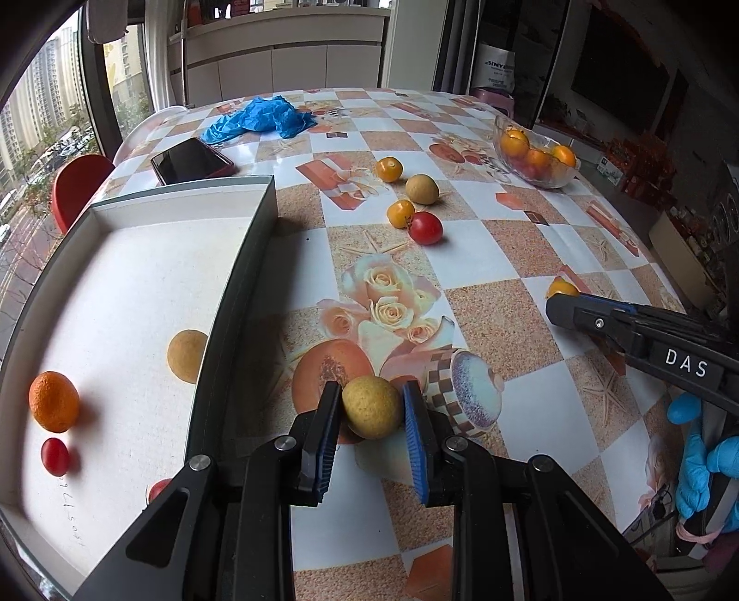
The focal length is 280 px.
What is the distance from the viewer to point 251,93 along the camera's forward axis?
3.509ft

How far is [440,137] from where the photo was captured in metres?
0.325

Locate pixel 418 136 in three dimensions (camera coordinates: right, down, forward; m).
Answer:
(0.059, -0.235, 0.316)

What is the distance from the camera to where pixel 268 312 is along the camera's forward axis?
0.152 meters

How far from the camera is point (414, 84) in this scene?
1144 mm

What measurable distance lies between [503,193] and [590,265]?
11.5 centimetres

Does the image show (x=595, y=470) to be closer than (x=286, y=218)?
Yes

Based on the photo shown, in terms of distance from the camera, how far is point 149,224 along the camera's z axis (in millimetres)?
187

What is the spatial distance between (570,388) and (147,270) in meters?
0.295

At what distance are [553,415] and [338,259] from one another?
0.160 m

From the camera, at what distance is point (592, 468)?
110 millimetres

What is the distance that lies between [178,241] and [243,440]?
0.520 ft

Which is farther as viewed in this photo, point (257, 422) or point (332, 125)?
point (332, 125)

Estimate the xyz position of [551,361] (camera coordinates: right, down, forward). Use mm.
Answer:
(110, 28, 149)

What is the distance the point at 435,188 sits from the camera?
0.686 ft

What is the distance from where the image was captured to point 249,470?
0.064 m

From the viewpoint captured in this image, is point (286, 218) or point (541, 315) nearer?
point (541, 315)
